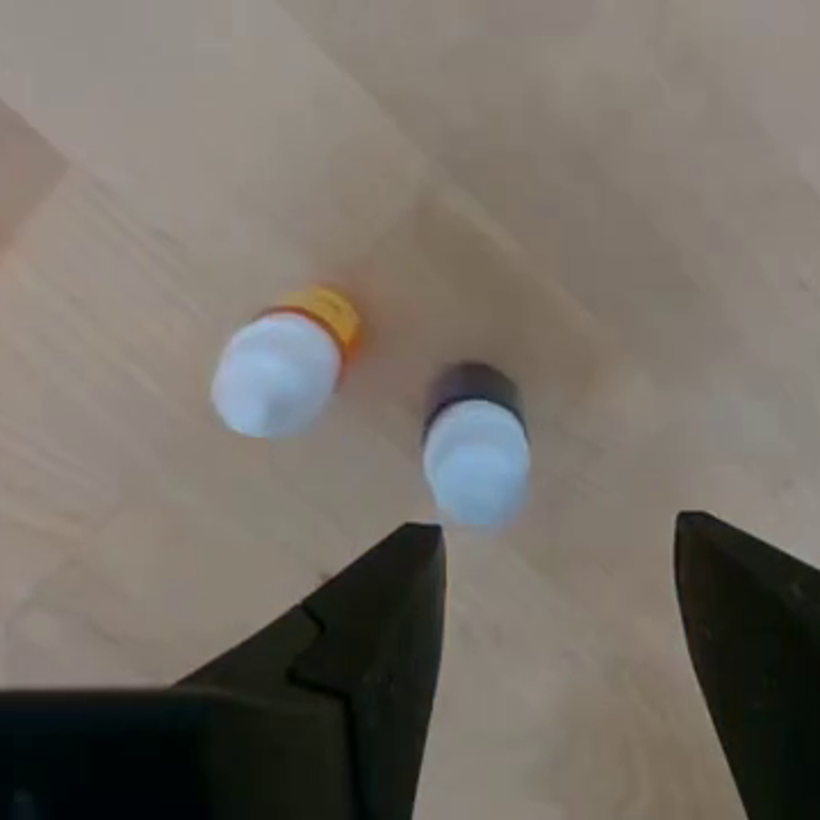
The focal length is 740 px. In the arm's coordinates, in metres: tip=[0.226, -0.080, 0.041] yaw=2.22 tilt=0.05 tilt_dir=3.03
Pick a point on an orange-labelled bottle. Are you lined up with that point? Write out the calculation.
Orange-labelled bottle: at (281, 372)
Going straight down, the gripper lands at: (535, 433)
Gap right in the picture ≈ -0.040 m
Gap up in the picture ≈ 0.024 m
Picture right, in the arm's axes = (cos(yaw), sin(yaw)) = (cos(2.22), sin(2.22)) = (-0.605, 0.797)
Picture up, in the arm's axes = (-sin(yaw), cos(yaw)) = (-0.797, -0.605)
Move = gap right × picture right + gap up × picture up = -0.040 × (-0.605, 0.797) + 0.024 × (-0.797, -0.605) = (0.005, -0.046) m
Target = tip + move = (0.226, -0.080) + (0.005, -0.046) = (0.231, -0.126) m
Distance to move = √(0.005² + (-0.046)²) = 0.046 m
Lined up (within 0.02 m)? 0.046 ≥ 0.02, so no
